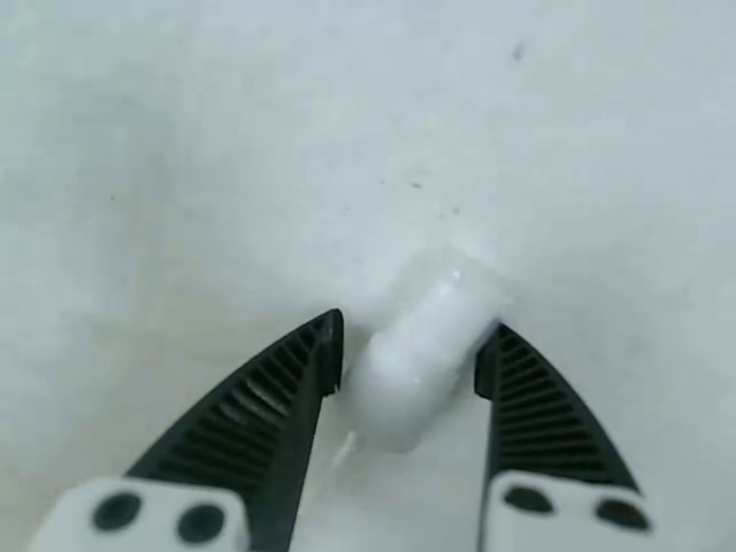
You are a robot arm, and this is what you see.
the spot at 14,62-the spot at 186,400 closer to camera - the spot at 14,62
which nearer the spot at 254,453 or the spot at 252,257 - the spot at 254,453
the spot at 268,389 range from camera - 10 cm
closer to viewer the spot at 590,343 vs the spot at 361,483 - the spot at 590,343
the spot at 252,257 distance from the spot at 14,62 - 6 cm
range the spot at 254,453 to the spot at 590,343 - 9 cm
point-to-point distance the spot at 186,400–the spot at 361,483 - 6 cm
